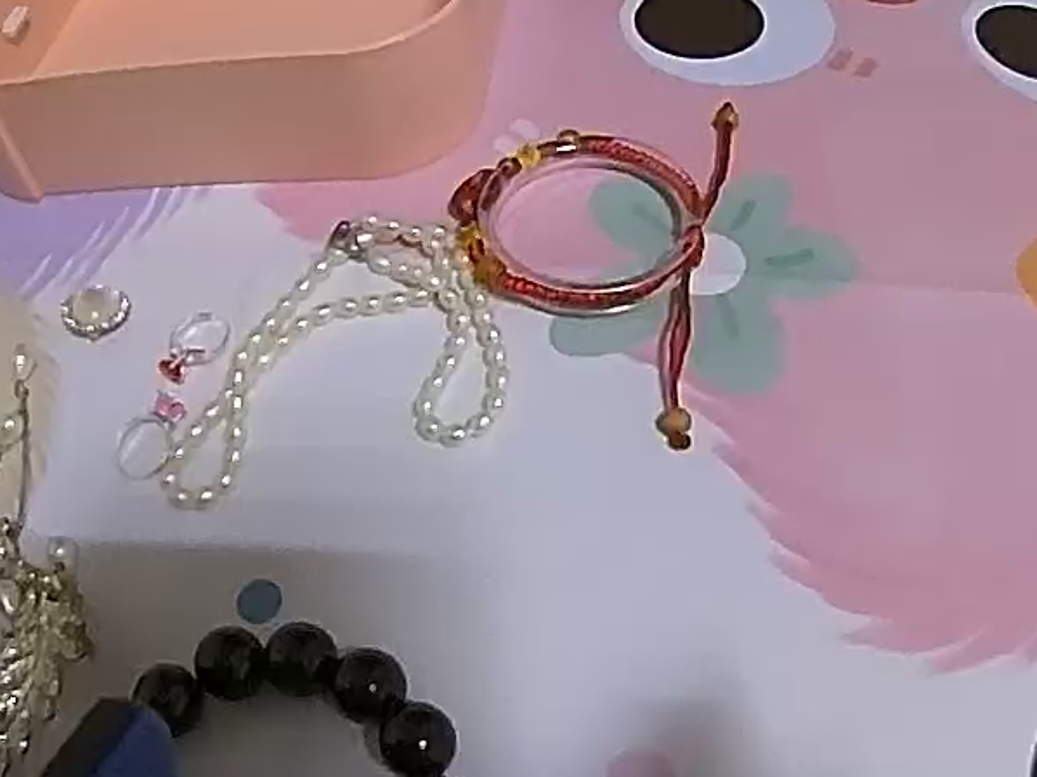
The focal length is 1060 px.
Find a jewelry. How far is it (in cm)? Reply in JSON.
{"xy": [479, 191], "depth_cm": 27.6}
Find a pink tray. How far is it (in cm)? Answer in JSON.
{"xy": [276, 11], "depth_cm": 34.0}
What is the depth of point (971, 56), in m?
0.32
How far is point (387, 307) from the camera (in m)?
0.27
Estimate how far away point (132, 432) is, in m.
0.25
